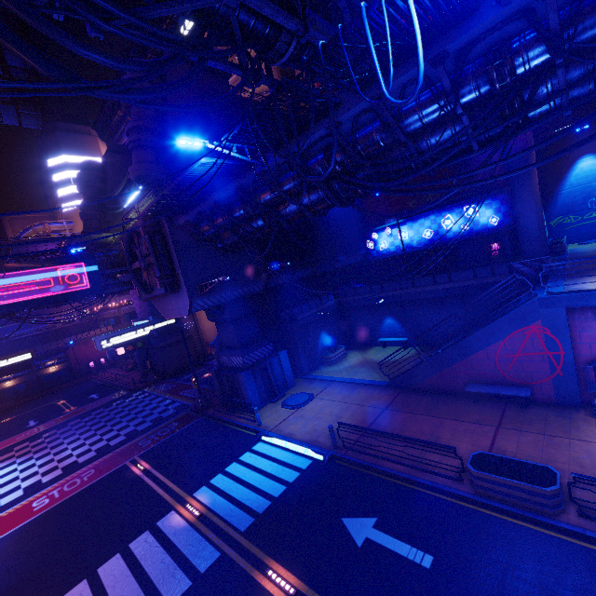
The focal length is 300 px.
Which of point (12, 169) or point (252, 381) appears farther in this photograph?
point (12, 169)

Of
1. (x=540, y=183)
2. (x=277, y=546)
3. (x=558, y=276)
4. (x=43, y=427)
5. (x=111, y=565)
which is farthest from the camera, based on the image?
(x=43, y=427)

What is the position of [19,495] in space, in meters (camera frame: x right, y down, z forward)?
(-15.69, 11.13, 16.77)

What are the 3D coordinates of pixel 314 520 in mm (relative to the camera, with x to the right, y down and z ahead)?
(556, 7581, 10172)

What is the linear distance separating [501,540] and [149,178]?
86.6 feet

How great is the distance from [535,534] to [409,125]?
11682 millimetres

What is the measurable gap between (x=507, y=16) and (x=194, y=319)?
3692 centimetres

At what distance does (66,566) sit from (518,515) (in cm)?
1539

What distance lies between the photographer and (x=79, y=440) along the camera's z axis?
2256cm

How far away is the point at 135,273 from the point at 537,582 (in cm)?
2138

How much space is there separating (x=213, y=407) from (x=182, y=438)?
292cm

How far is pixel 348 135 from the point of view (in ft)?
33.7

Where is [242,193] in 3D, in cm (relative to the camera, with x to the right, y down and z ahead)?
(-232, -438, 1247)

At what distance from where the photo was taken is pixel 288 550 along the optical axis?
930cm

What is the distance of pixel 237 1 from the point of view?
19.9 feet

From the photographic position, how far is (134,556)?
10.6 meters

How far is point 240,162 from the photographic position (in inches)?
425

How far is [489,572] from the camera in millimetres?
7367

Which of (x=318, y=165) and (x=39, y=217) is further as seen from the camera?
(x=39, y=217)

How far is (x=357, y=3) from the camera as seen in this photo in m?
9.88

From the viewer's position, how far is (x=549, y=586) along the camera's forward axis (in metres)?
6.80

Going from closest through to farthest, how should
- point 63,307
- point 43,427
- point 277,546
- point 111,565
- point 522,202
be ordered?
point 277,546, point 111,565, point 522,202, point 43,427, point 63,307
